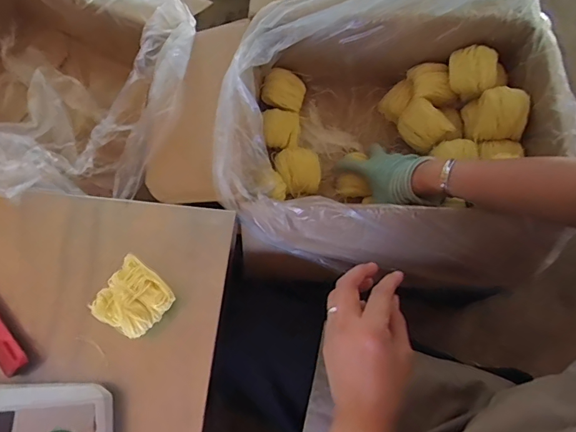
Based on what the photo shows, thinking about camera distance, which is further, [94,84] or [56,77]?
[94,84]

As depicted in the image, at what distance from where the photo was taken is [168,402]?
1.415 ft

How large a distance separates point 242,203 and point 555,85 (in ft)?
1.401

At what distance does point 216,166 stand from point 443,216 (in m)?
0.276

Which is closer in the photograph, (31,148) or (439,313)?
(31,148)

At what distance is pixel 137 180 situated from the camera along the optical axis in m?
0.582

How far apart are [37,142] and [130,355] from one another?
1.247ft

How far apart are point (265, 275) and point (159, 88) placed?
286 millimetres

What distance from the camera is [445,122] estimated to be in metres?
0.613

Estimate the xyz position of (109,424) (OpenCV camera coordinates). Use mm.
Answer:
(-172, 201, 412)

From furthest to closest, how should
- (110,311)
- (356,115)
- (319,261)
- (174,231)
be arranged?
(356,115) > (319,261) > (174,231) > (110,311)

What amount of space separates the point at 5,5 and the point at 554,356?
1.309m

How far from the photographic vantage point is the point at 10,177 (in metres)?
0.508

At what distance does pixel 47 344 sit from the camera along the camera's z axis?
459 millimetres

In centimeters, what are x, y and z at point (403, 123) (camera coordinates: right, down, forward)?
(17.3, -13.8, 63.7)

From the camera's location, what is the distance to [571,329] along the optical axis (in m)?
0.919

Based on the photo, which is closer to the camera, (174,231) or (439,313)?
(174,231)

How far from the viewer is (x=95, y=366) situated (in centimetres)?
44.5

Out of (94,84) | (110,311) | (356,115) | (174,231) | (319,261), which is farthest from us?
(94,84)

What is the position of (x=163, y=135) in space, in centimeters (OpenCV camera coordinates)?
(-16.2, -10.5, 55.5)

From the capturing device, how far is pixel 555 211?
1.476ft

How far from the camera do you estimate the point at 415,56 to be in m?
0.667

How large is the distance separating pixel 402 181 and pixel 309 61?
0.257 meters
